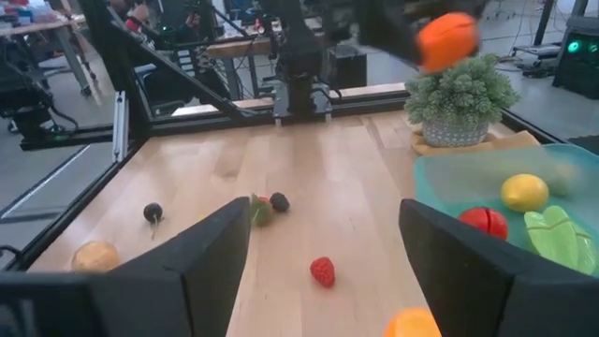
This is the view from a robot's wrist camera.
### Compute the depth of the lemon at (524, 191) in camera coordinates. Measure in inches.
13.0 in

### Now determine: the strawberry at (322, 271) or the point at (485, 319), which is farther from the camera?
The strawberry at (322, 271)

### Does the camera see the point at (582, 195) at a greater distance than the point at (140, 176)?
No

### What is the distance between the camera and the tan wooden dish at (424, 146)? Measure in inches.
18.8 in

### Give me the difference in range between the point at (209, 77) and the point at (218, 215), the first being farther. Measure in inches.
75.5 in

